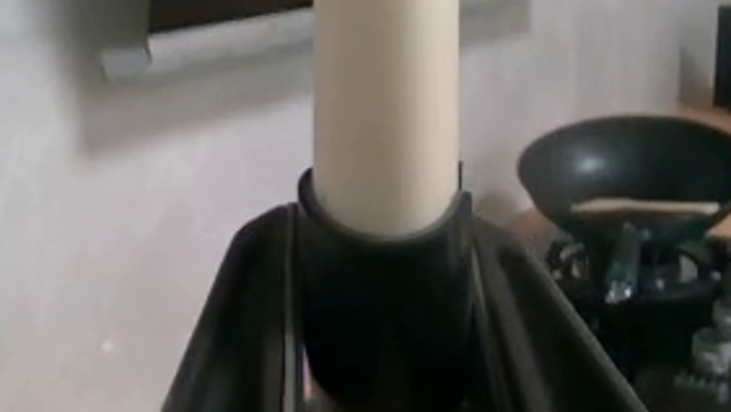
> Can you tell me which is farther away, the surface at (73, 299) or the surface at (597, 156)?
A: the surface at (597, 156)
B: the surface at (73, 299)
A: the surface at (597, 156)
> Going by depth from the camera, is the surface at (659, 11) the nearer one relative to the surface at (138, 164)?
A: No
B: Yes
A: No
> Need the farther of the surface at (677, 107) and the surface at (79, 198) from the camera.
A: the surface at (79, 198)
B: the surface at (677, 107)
B: the surface at (677, 107)
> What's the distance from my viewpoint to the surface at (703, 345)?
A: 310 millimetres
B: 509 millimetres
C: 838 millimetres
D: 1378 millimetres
C: 838 millimetres
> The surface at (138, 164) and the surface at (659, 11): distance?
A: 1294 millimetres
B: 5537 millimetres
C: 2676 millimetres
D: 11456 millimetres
A: 1294 millimetres
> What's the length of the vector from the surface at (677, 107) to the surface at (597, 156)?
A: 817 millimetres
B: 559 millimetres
A: 817 millimetres
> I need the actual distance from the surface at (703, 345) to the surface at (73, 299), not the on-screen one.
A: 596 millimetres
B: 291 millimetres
A: 596 millimetres
